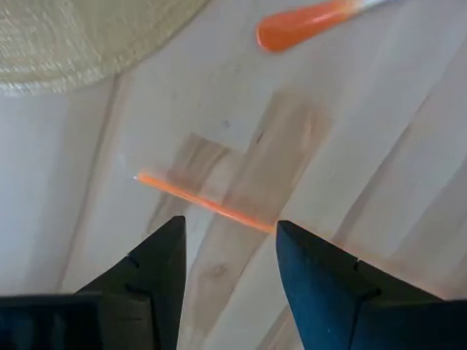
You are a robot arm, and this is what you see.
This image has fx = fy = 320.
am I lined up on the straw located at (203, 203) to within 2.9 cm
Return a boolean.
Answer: false
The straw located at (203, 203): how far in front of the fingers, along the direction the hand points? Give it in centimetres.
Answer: about 11.6 cm
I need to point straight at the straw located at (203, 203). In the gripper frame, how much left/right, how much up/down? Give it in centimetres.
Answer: 1.2 cm left, 4.2 cm down
